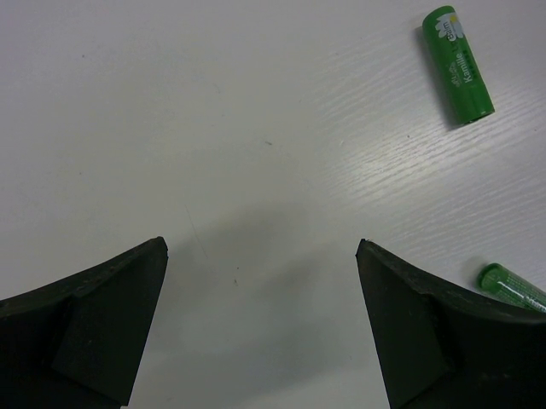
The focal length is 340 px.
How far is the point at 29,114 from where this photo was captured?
23.7 cm

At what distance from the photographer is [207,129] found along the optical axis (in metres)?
0.22

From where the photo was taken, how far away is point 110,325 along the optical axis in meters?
0.10

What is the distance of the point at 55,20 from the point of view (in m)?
0.24

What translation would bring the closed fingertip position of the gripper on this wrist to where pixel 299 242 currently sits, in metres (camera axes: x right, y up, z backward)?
(0.021, -0.005, -0.065)

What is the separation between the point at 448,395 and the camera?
0.07 meters

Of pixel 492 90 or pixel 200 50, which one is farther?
pixel 200 50

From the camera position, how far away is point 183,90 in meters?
0.22

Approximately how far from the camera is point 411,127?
206 millimetres

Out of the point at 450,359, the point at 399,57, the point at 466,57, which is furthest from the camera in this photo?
the point at 399,57

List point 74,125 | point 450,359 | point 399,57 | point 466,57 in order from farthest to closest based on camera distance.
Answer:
1. point 74,125
2. point 399,57
3. point 466,57
4. point 450,359

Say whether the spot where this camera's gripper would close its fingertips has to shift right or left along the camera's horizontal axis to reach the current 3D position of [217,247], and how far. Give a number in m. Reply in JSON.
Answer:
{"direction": "left", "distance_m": 0.031}

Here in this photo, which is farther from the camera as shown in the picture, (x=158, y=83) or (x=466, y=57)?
(x=158, y=83)

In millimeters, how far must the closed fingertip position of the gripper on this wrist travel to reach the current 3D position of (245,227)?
70

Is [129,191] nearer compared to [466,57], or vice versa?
[466,57]

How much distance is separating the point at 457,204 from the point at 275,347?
14.5 centimetres

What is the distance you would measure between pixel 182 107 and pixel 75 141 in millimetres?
81

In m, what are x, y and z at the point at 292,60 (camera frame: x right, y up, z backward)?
(0.010, 0.094, -0.216)

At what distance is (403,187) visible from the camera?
0.677ft

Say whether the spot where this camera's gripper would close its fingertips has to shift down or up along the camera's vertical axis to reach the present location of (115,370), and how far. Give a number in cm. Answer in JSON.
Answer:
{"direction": "down", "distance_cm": 3.4}

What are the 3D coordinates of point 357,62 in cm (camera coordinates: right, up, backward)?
(5.2, 9.0, -21.1)

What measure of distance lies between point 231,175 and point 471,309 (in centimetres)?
17.0

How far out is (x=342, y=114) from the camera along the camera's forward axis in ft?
0.69

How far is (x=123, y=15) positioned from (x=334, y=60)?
15.0 cm

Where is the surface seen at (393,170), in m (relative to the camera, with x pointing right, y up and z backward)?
(0.073, 0.021, -0.207)

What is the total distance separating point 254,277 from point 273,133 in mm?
94

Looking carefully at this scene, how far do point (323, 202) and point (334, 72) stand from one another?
0.274 feet
